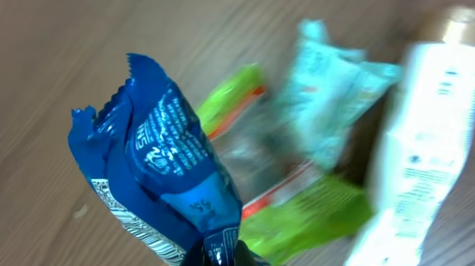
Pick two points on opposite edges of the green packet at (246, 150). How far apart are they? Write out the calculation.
Actual size ≈ 15.7 cm
Edges: (204, 101), (325, 243)
Size in pixels = √((325 - 204)² + (243 - 101)²) = 187 px
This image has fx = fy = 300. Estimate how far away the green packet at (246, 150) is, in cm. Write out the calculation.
Depth = focal length · actual size / size in pixels = 300 · 15.7 / 187 = 25.2 cm
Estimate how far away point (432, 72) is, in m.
0.22
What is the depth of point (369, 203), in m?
0.25
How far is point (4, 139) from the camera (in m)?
0.35
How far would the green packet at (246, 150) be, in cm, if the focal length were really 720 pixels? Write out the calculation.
Depth = focal length · actual size / size in pixels = 720 · 15.7 / 187 = 60.4 cm
